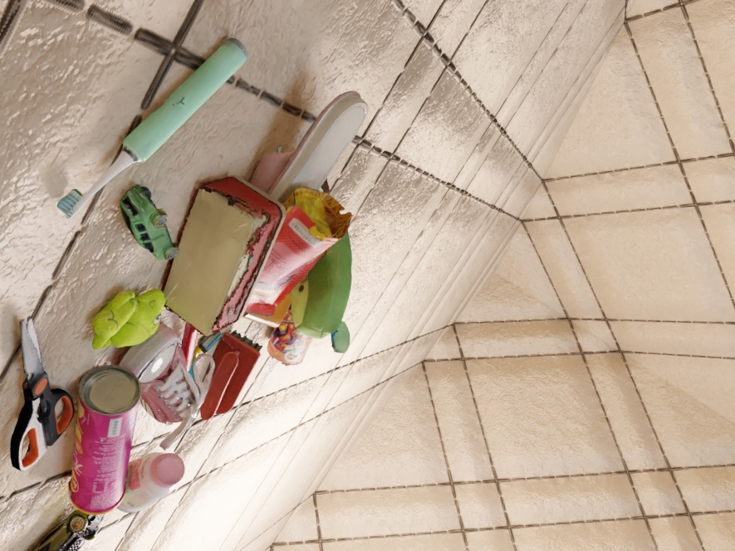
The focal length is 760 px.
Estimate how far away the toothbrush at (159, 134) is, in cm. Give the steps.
Edge pixels: (66, 216), (243, 44)
Physical size across the line of sight ≈ 21.6 cm
Size in the image = √((243 − 66)² + (216 − 44)²) = 247 px
Depth = focal length × physical size / size in the image = 760 × 21.6 / 247 = 66.5 cm
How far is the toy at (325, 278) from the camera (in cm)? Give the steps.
Edge pixels: (329, 195), (333, 349)
Physical size across the line of sight ≈ 21.1 cm
Size in the image = √((333 − 329)² + (349 − 195)²) = 154 px
Depth = focal length × physical size / size in the image = 760 × 21.1 / 154 = 104.1 cm
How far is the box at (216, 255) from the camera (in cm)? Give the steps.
Edge pixels: (249, 184), (186, 323)
Physical size across the line of sight ≈ 16.9 cm
Size in the image = √((249 − 186)² + (323 − 184)²) = 153 px
Depth = focal length × physical size / size in the image = 760 × 16.9 / 153 = 83.9 cm
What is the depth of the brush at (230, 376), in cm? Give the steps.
Edge pixels: (245, 337), (202, 419)
Physical size across the line of sight ≈ 14.0 cm
Size in the image = √((245 − 202)² + (419 − 337)²) = 93 px
Depth = focal length × physical size / size in the image = 760 × 14.0 / 93 = 114.4 cm
